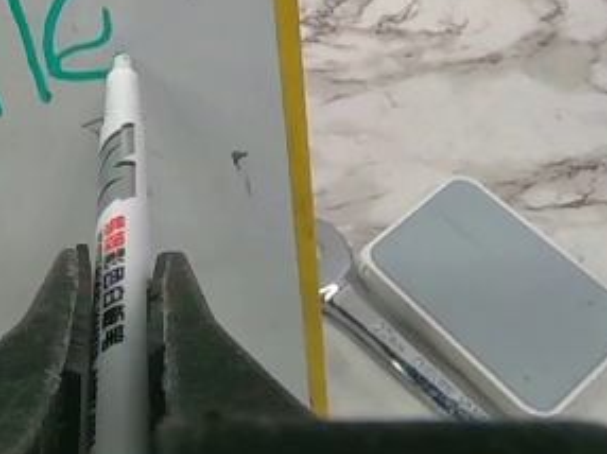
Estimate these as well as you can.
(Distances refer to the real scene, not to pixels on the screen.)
measured distance the spot at pixel (548, 298) to the spot at pixel (289, 238)	184 mm.
measured distance the spot at pixel (247, 225) to the spot at pixel (272, 153)	24 mm.
measured distance the spot at pixel (64, 312) to the spot at pixel (73, 15)	95 mm.
